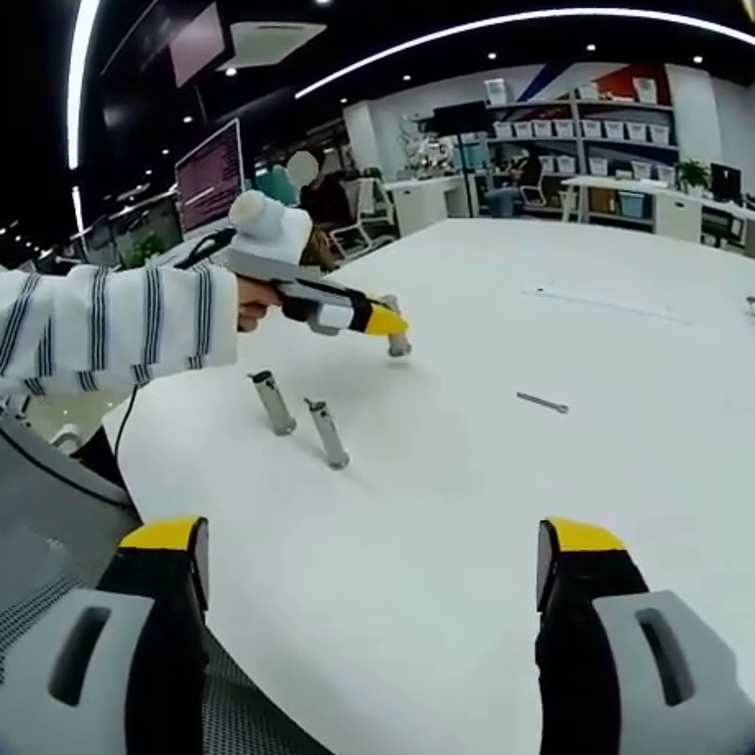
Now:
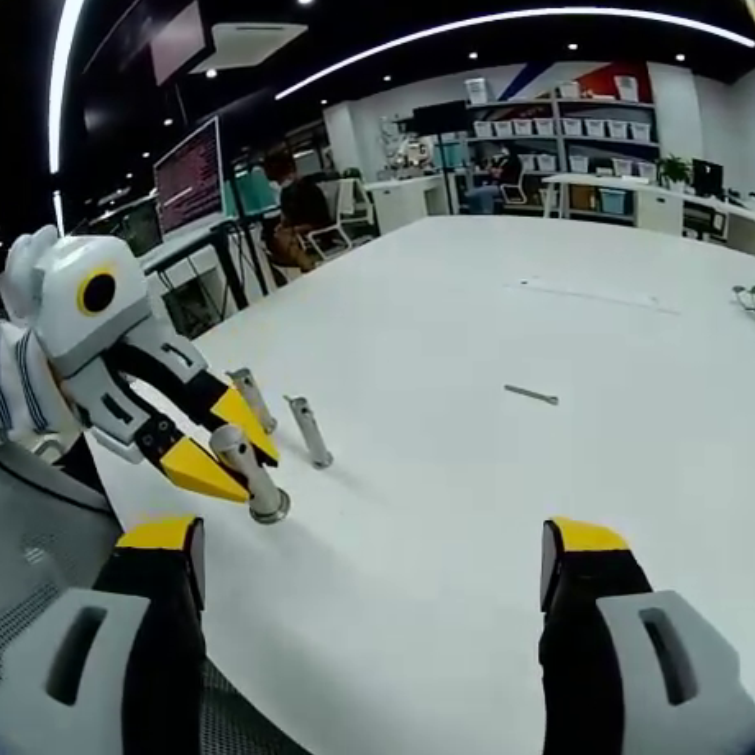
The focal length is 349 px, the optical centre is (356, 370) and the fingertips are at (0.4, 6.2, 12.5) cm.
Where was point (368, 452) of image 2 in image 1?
[382, 455]
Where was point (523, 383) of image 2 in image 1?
[535, 391]
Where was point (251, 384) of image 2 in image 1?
[273, 387]
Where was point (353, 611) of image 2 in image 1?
[359, 607]
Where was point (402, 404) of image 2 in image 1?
[418, 409]
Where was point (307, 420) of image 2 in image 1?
[326, 423]
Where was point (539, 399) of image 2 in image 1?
[549, 407]
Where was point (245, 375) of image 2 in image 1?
[266, 377]
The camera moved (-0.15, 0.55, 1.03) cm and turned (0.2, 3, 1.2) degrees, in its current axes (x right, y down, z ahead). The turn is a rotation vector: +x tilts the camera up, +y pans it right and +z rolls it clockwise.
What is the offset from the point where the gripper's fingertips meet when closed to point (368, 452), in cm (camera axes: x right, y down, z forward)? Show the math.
Match in image 1: (382, 455)
Lens distortion: small
Corrected for the turn = (382, 455) rotated by (-0.2, -3, -1.2) degrees = (365, 456)
Shift in y = 456 - 452 = 4 px, too small to triangulate
Estimated depth ≈ 27.7 cm
Right of the camera = (x - centre x) × depth / focal length = (368 - 356) × 27.7 / 349 = 1.0 cm
Down from the camera = (y - centre y) × depth / focal length = (452 - 370) × 27.7 / 349 = 6.5 cm
From the fingertips = (right, down, depth) - fingertips = (1.0, 6.5, 27.7) - (0.4, 6.2, 12.5) = (0.6, 0.3, 15.2) cm
If I closed now, would that point be between the fingertips? no
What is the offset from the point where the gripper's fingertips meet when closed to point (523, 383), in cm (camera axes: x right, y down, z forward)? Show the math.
Match in image 1: (535, 391)
Lens distortion: too large to triangulate
Estimated depth ≈ 30.0 cm
Right of the camera ≈ 15.6 cm
Down from the camera ≈ 1.2 cm
From the fingertips = (right, down, depth) - fingertips = (15.6, 1.2, 30.0) - (0.4, 6.2, 12.5) = (15.2, -5.0, 17.5) cm
If I closed now, would that point be between the fingertips? no
